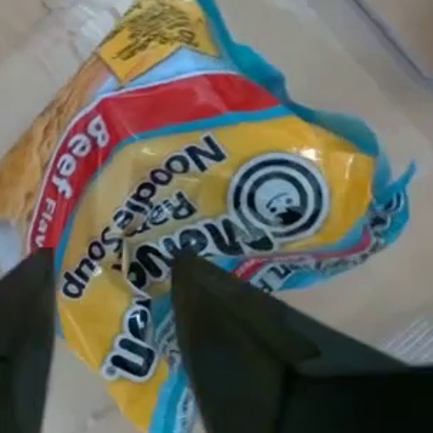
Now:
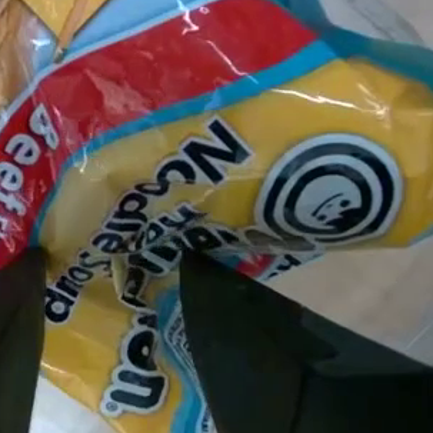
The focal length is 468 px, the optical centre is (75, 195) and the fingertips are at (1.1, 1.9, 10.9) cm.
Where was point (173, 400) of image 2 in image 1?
[161, 373]
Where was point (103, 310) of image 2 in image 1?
[111, 286]
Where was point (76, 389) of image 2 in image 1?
[83, 347]
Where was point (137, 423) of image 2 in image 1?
[130, 389]
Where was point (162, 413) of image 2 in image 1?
[151, 383]
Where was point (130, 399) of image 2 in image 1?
[127, 365]
